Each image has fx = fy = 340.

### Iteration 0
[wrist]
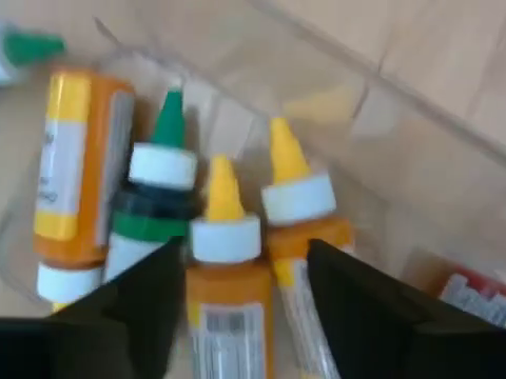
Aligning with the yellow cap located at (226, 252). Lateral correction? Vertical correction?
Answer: The offset is 0.2in left and 0.4in down.
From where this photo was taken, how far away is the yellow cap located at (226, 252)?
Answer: Around 5.0in.

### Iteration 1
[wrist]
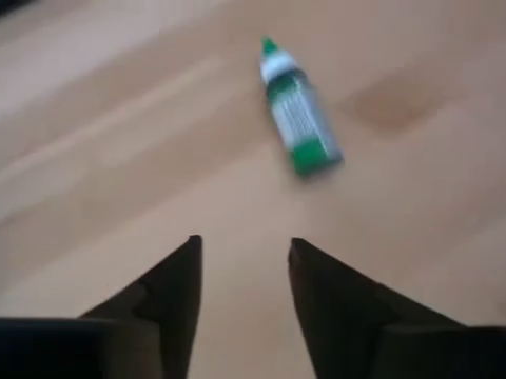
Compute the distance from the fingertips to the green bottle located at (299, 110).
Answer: That's about 7.1in.
